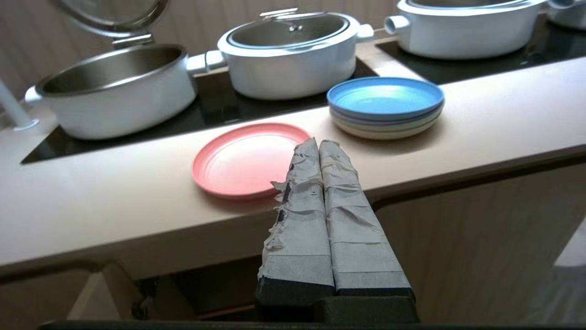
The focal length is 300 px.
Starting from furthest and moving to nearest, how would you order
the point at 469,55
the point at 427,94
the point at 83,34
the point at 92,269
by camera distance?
the point at 83,34 > the point at 469,55 > the point at 427,94 > the point at 92,269

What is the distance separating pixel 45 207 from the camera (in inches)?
19.07

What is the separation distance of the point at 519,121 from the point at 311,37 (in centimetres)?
53.8

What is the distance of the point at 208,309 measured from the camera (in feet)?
2.457

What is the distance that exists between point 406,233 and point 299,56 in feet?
1.297

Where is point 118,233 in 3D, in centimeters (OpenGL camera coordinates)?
(-24.4, -8.8, -41.5)

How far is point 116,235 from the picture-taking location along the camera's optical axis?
0.413m

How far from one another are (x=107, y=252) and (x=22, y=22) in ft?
2.860

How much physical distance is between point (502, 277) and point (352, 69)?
57.7 cm

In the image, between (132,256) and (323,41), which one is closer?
(132,256)

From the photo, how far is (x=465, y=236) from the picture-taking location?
517mm

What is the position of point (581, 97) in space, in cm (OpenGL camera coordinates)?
(54.8, 13.9, -55.5)

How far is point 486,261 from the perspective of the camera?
0.580 m

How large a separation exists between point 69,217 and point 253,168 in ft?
0.958

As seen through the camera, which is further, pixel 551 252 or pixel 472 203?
pixel 551 252

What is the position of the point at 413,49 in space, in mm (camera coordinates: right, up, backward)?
(320, 319, -776)

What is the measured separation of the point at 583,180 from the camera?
484 millimetres

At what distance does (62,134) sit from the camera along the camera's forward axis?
0.694 meters

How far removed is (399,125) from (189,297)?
64.3 cm

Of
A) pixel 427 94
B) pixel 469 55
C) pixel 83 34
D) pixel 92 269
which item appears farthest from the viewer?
pixel 83 34

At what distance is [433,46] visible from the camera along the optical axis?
733 millimetres

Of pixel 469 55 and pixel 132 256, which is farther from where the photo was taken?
pixel 469 55

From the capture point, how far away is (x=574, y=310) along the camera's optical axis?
0.798m
